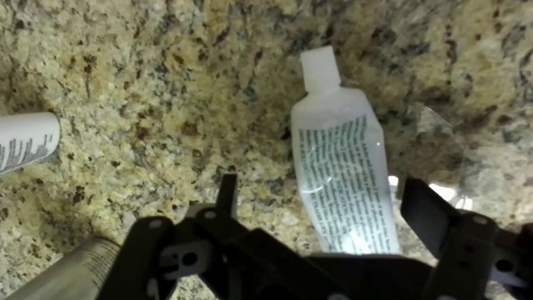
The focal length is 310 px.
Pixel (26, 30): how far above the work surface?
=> 0 millimetres.
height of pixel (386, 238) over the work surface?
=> 20 millimetres.
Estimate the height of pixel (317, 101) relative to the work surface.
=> 15 millimetres.
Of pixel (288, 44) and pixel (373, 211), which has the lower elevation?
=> Pixel (288, 44).
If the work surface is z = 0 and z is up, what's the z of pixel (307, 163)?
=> 20 millimetres.
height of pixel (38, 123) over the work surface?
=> 16 millimetres.
